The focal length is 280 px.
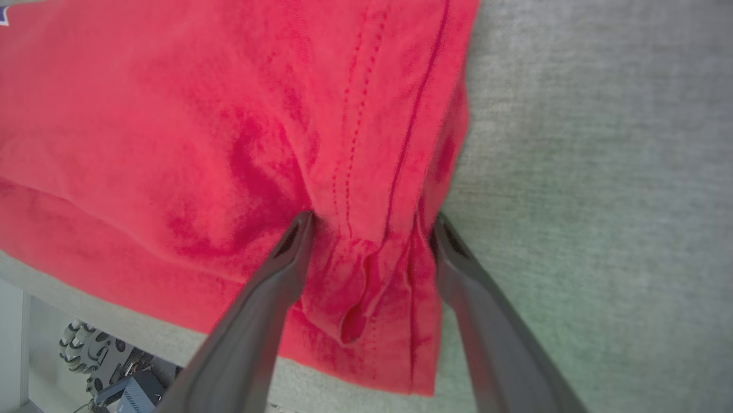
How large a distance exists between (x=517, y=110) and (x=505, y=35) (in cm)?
2.1

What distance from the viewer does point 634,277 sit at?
7.5 centimetres

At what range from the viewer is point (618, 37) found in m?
0.07

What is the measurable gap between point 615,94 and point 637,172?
0.071ft

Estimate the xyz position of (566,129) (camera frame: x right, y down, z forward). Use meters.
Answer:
(0.057, -0.021, 0.078)

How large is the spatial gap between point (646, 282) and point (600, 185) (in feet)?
0.10

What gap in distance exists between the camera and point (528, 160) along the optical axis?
8.3 cm

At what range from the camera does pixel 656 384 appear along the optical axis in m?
0.07

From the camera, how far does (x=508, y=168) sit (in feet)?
0.28

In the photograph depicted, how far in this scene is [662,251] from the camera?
7.2 centimetres

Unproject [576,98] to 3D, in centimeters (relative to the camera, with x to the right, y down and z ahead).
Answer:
(5.9, -2.9, 7.6)

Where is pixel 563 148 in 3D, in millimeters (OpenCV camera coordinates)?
(56, -16, 79)

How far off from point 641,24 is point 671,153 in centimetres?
3.3

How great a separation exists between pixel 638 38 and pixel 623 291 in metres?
0.07

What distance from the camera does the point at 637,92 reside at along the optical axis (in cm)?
7.0

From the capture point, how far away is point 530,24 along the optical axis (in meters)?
0.07

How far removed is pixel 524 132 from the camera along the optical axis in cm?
8.2
